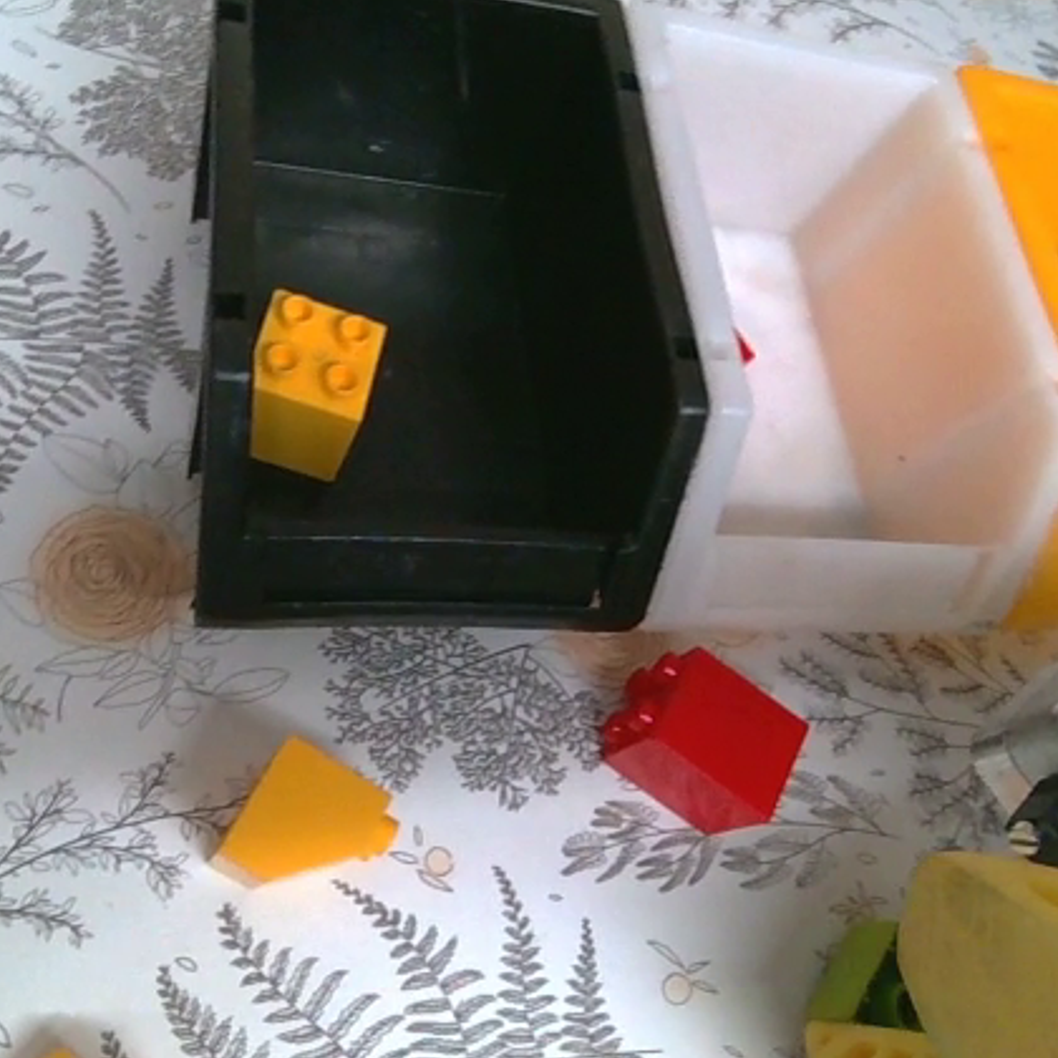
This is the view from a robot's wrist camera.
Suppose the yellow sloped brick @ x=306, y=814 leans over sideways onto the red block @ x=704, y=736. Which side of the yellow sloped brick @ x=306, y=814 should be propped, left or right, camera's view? Right
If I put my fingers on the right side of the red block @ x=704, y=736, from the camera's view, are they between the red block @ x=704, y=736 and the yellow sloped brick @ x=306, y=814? No
